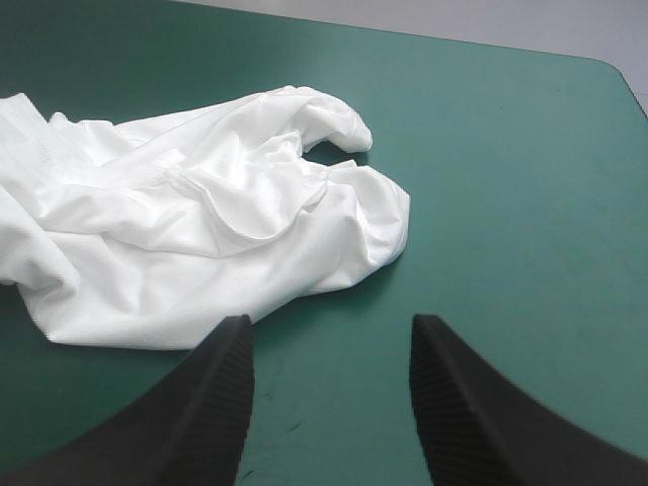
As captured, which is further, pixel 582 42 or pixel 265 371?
pixel 582 42

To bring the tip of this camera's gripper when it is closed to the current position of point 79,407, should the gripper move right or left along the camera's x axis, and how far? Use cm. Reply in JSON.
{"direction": "left", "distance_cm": 12.8}

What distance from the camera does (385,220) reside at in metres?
0.356

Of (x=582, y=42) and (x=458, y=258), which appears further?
(x=582, y=42)

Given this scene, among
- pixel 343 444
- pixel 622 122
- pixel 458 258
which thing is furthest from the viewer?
pixel 622 122

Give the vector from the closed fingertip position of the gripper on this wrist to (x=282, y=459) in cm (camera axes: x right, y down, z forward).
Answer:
(-2.1, 9.0, 13.4)

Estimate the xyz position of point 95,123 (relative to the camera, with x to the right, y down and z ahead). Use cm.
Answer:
(-18.2, -7.7, 40.4)

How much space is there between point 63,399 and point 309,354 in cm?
13.4

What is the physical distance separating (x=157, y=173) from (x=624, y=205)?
0.379m

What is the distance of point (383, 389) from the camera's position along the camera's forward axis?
28.8 cm

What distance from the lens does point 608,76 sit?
1.983 feet

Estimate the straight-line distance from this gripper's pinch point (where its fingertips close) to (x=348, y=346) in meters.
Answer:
0.190

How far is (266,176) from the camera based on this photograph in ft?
1.147

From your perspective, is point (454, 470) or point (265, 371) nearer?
point (454, 470)

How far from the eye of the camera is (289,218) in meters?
0.322

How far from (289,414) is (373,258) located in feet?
0.354

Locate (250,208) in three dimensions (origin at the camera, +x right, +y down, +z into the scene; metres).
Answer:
(-0.047, -0.007, 0.324)

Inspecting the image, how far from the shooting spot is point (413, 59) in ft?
1.962

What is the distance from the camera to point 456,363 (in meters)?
0.093

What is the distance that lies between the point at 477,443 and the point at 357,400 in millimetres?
218

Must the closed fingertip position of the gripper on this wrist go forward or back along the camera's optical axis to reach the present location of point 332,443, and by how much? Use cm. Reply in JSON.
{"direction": "forward", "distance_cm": 14.2}

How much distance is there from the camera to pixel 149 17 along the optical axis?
62.2 cm

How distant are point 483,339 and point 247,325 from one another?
0.791 feet

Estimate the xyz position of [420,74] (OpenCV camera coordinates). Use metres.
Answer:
(0.111, -0.165, 0.569)

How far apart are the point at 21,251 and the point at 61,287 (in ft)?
0.094

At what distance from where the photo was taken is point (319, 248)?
311mm

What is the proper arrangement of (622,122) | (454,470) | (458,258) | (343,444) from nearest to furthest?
(454,470), (343,444), (458,258), (622,122)
